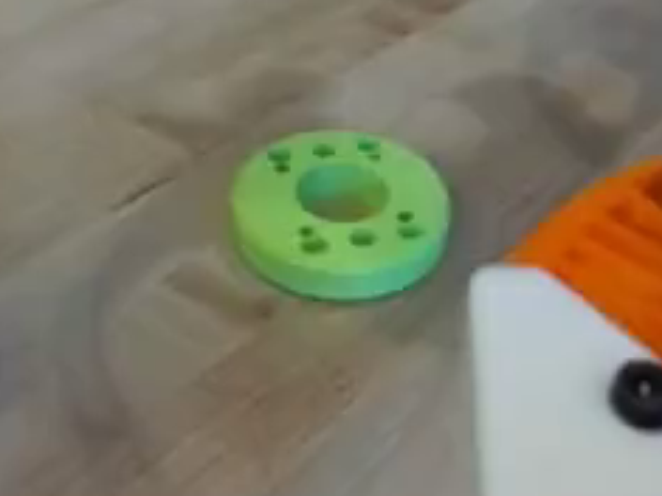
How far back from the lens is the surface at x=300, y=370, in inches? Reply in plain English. From the lens, the surface at x=300, y=370 is about 14.5in away.
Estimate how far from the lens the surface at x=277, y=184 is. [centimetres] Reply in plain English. The z-distance from the camera to the surface at x=277, y=184 is 41.7cm.
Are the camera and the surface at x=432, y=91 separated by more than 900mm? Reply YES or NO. NO
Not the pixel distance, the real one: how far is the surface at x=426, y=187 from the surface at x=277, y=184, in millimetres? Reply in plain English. In the real scene, the surface at x=426, y=187 and the surface at x=277, y=184 are separated by 61mm, point to point.
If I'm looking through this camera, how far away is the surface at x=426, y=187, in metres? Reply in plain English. Seen from the camera, the surface at x=426, y=187 lies at a depth of 0.419m.
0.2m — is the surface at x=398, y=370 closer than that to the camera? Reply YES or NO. NO
